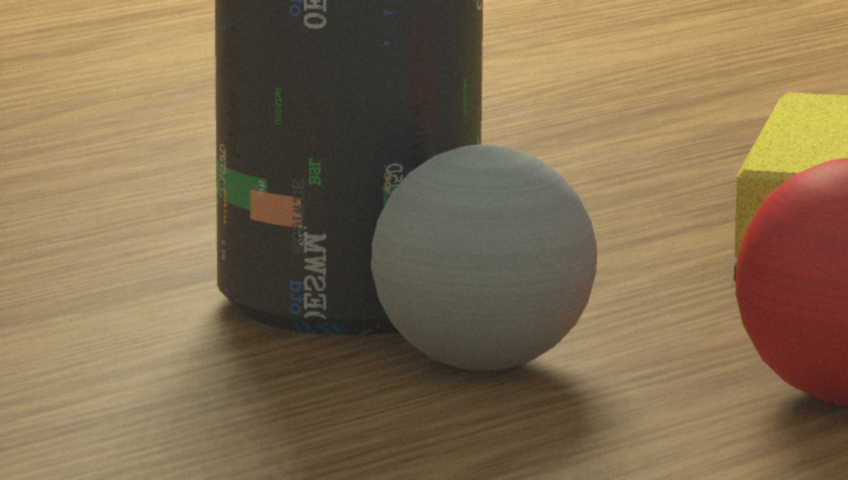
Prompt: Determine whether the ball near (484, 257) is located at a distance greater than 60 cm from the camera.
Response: yes

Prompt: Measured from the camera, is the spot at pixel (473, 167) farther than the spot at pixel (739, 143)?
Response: no

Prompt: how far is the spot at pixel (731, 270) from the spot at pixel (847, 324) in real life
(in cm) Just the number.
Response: 15.2

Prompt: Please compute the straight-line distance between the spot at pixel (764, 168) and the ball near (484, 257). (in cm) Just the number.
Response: 13.3

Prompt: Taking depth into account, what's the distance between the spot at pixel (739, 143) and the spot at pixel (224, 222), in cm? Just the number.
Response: 25.8

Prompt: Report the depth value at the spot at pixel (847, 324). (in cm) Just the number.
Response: 82.3

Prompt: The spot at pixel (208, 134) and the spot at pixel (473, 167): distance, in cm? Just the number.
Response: 28.3

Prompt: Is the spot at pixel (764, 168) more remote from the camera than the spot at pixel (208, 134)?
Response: no

